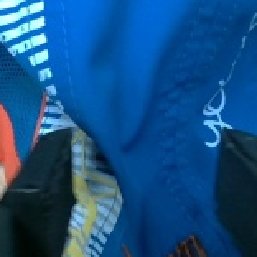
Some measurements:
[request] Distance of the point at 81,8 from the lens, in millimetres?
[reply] 89mm
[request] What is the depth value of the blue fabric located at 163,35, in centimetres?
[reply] 9.5cm
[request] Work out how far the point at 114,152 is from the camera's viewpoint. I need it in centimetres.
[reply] 9.9cm
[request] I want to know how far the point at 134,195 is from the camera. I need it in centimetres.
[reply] 10.6cm
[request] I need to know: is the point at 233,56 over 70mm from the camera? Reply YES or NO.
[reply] YES
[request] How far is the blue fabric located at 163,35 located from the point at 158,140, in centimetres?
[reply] 3.0cm
